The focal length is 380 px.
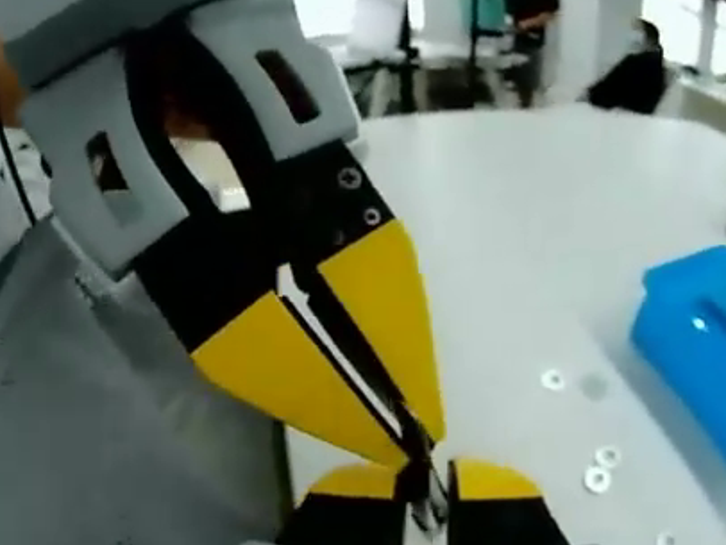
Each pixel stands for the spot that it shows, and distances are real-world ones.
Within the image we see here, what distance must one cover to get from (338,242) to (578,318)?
228mm

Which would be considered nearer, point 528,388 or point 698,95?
point 528,388

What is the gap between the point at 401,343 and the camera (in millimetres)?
82

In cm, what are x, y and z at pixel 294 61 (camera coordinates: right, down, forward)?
(-1.9, -5.2, 8.3)

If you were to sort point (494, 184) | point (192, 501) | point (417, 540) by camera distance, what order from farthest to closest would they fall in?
point (494, 184)
point (192, 501)
point (417, 540)

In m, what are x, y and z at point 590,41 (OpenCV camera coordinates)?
(2.180, -2.361, 2.775)

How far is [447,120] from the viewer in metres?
0.65

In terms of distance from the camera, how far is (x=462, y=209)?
377mm

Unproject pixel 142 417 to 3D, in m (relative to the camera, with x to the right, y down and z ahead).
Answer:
(-0.154, 0.096, 0.214)

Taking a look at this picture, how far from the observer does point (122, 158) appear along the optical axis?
71mm

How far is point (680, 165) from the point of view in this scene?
45.7cm

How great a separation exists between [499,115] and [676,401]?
2.137ft

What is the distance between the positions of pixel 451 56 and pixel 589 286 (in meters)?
1.93

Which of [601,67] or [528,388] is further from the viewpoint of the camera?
[601,67]

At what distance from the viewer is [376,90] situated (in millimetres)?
1824

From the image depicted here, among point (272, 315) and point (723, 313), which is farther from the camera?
point (723, 313)

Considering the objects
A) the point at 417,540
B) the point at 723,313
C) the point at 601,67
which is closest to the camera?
the point at 417,540

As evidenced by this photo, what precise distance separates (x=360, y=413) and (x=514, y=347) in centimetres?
18.1

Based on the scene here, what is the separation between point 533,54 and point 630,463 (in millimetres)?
2532

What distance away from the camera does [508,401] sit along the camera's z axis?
0.651 feet

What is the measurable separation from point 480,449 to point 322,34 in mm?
4356

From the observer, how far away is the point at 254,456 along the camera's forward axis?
193 mm

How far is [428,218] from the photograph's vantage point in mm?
369
